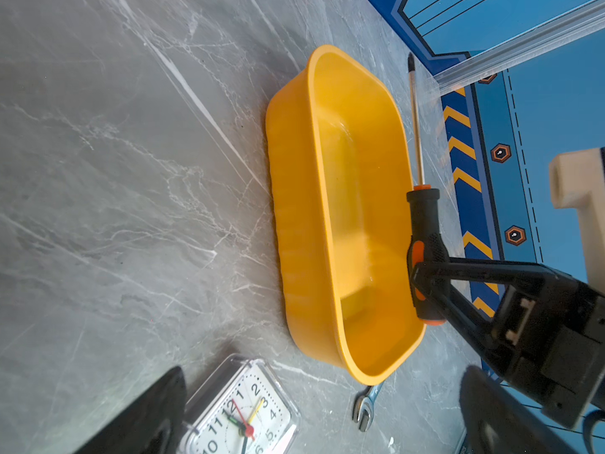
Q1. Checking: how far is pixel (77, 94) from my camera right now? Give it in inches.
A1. 6.2 inches.

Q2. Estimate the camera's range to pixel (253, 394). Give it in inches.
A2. 7.3 inches.

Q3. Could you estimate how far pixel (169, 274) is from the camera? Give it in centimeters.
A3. 17.8 centimeters.

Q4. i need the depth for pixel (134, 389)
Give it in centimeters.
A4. 15.9 centimeters.

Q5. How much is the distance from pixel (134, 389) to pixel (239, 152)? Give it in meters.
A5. 0.155 meters.

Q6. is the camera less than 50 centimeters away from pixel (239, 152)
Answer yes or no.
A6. Yes.

